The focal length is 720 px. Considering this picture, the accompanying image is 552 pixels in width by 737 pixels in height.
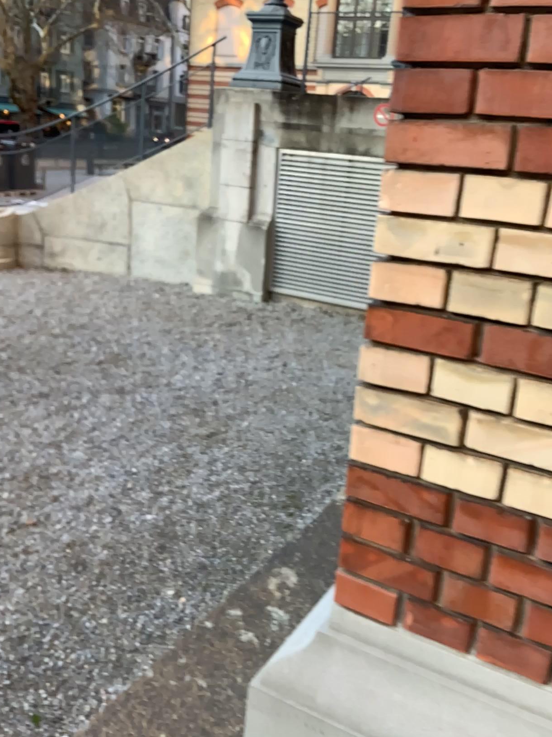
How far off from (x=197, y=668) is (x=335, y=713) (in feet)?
4.06

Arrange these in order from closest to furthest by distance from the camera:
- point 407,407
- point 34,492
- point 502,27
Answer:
1. point 502,27
2. point 407,407
3. point 34,492

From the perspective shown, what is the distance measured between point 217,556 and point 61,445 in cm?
137

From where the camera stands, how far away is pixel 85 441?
13.4 feet

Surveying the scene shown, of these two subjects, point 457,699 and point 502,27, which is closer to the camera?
point 502,27

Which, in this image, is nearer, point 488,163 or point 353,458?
point 488,163

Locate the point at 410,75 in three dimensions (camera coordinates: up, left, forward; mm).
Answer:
(431, -198, 1050)

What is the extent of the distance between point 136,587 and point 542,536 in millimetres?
2044

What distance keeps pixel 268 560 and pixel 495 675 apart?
1.91 m

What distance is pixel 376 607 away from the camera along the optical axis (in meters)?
1.30

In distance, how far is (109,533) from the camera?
318cm

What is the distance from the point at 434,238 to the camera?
1087 millimetres

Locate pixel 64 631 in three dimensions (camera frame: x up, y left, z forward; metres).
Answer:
(-0.91, 0.73, 2.56)

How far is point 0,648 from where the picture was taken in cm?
246

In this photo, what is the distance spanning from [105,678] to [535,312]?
6.33ft

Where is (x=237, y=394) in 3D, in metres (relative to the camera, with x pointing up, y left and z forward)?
(-0.18, 0.26, 4.97)

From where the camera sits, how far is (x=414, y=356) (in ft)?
3.77

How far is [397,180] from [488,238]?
16 centimetres

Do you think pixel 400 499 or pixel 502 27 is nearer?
pixel 502 27

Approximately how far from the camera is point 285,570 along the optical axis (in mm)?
2984

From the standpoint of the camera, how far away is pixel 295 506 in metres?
3.57

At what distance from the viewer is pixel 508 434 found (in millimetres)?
1106

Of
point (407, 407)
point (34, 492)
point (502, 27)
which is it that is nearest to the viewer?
point (502, 27)
